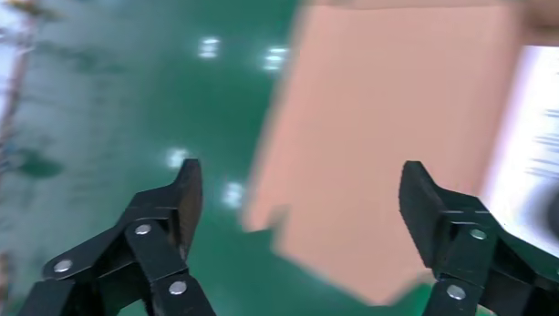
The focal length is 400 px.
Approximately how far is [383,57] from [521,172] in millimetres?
161

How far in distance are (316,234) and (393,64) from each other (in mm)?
188

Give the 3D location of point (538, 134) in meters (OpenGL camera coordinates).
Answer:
(0.202, 0.018, -0.307)

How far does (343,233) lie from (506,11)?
0.239m

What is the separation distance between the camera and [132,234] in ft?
0.367

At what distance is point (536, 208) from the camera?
30.1 cm

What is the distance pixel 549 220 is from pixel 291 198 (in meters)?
0.244

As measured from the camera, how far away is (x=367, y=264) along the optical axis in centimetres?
37.4

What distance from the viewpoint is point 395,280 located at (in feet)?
1.170

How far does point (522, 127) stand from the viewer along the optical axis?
0.315m

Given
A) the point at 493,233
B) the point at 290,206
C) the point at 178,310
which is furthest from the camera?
the point at 290,206

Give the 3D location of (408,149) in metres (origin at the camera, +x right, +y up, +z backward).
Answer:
(0.116, 0.007, -0.357)

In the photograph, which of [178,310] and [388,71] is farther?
[388,71]

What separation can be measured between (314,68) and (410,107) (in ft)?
0.426

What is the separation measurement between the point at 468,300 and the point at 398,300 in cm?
29.2

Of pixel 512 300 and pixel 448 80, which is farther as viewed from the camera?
pixel 448 80

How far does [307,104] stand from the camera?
0.447 meters

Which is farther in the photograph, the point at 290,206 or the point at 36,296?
the point at 290,206

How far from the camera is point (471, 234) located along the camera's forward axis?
0.113 m

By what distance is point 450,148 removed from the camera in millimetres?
333

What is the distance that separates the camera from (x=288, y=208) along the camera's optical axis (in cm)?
45.1

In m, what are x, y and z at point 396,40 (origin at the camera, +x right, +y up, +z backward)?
(0.113, 0.114, -0.382)

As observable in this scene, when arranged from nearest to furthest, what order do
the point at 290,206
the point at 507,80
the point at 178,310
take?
the point at 178,310, the point at 507,80, the point at 290,206
